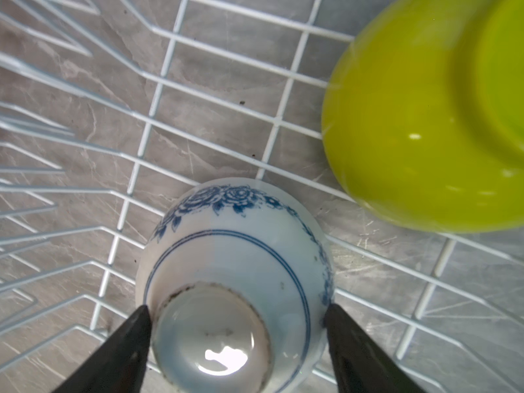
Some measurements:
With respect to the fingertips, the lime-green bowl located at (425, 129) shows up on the right side of the frame.
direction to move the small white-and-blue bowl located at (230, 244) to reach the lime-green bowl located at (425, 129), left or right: right
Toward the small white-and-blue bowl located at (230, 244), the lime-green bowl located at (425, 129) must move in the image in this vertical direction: down.
